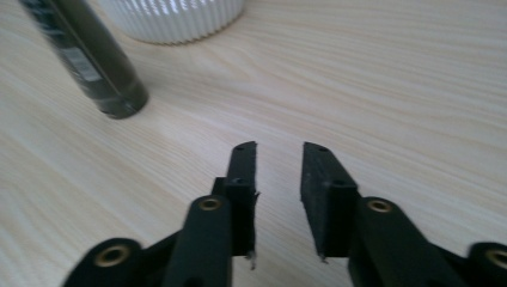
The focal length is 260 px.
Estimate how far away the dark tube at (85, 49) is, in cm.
15.1
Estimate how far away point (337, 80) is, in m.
0.19
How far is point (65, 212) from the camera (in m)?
0.15
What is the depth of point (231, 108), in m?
0.19
